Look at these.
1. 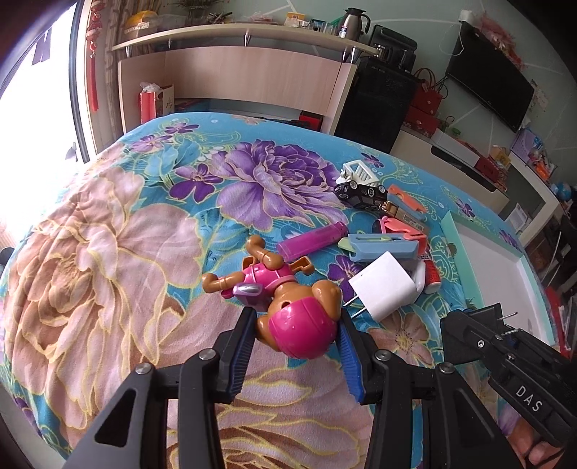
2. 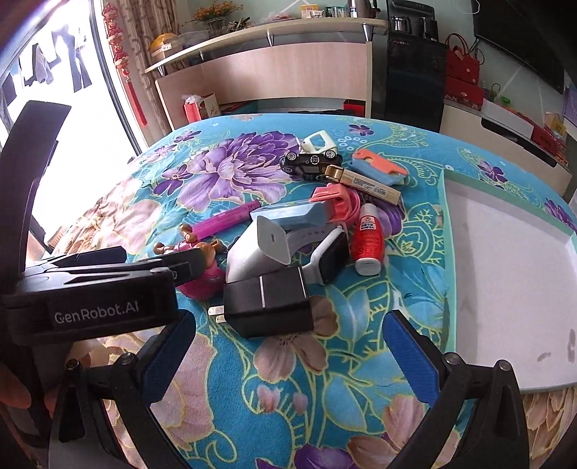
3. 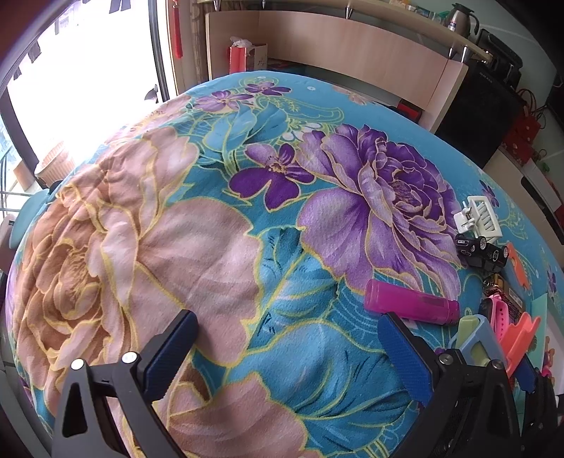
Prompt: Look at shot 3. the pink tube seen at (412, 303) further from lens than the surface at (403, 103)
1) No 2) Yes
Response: 1) No

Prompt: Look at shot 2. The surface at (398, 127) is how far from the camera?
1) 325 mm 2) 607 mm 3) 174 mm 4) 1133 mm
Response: 1) 325 mm

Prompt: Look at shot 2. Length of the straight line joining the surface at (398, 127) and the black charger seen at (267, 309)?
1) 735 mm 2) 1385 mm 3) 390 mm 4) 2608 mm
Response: 3) 390 mm

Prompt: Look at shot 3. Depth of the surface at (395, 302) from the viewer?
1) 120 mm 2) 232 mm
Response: 1) 120 mm

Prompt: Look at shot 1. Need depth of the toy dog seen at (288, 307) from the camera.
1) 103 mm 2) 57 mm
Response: 1) 103 mm

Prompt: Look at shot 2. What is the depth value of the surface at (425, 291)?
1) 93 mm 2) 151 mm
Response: 2) 151 mm

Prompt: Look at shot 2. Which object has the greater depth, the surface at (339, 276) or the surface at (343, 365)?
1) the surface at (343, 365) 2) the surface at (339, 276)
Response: 2) the surface at (339, 276)

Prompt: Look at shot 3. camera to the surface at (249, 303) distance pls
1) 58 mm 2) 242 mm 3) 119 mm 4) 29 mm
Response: 3) 119 mm

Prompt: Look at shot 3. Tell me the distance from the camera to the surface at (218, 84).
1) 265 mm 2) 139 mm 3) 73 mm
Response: 1) 265 mm

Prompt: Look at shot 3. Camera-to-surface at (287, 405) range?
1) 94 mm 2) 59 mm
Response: 1) 94 mm

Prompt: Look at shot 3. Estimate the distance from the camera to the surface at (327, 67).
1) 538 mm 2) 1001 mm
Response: 2) 1001 mm

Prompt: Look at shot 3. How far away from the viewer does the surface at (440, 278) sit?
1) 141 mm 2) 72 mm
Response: 1) 141 mm

